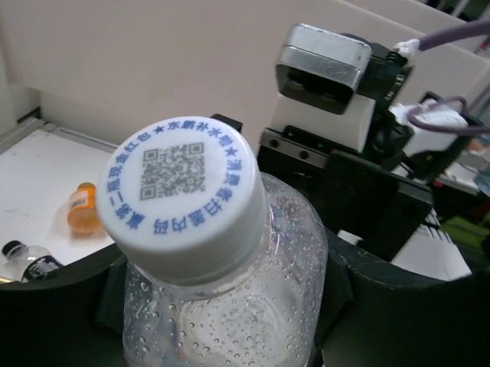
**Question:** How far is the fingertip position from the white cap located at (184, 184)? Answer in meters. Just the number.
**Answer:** 0.085

